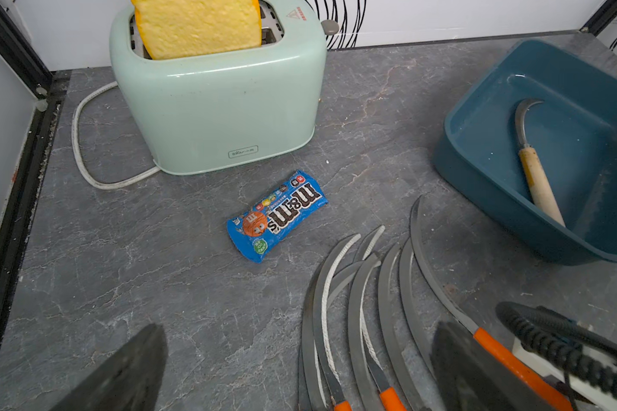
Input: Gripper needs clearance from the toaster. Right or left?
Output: Right.
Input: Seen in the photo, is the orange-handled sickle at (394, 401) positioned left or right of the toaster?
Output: Right.
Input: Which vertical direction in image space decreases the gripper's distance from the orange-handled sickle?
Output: Down.
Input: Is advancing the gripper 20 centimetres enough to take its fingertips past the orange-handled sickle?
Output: Yes.
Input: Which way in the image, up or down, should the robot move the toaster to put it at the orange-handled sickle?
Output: Down.
